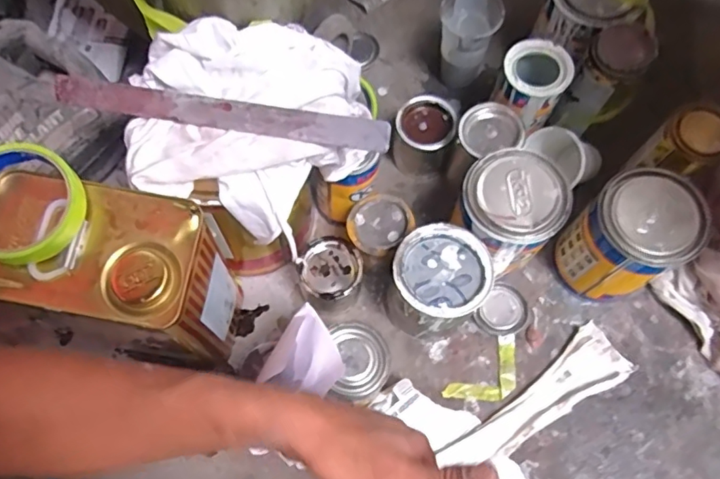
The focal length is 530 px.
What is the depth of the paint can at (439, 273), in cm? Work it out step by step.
Edges: (438, 223), (438, 336)
True size ≈ 12.6 cm
Size in the image = 336 − 223 = 113 px
Depth = focal length × true size / size in the image = 530 × 12.6 / 113 = 59.1 cm
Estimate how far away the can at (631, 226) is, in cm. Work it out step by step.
Edges: (556, 273), (701, 193)
True size ≈ 18.1 cm
Size in the image = √((701 − 556)² + (273 − 193)²) = 166 px
Depth = focal length × true size / size in the image = 530 × 18.1 / 166 = 57.8 cm
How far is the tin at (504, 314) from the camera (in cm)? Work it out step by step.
Edges: (518, 292), (489, 335)
True size ≈ 6.3 cm
Size in the image = √((518 − 489)² + (335 − 292)²) = 52 px
Depth = focal length × true size / size in the image = 530 × 6.3 / 52 = 64.2 cm
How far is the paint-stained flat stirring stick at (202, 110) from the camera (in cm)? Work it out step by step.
Edges: (55, 91), (391, 138)
True size ≈ 29.7 cm
Size in the image = √((391 − 55)² + (138 − 91)²) = 339 px
Depth = focal length × true size / size in the image = 530 × 29.7 / 339 = 46.4 cm
